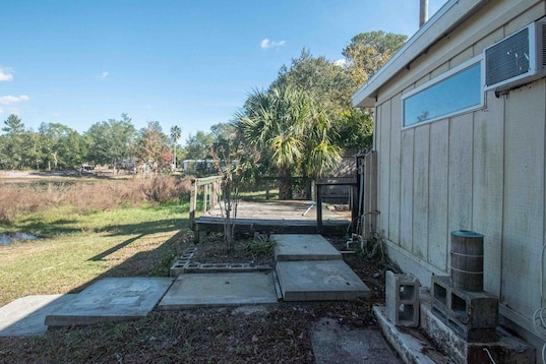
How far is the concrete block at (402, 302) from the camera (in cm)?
198.2
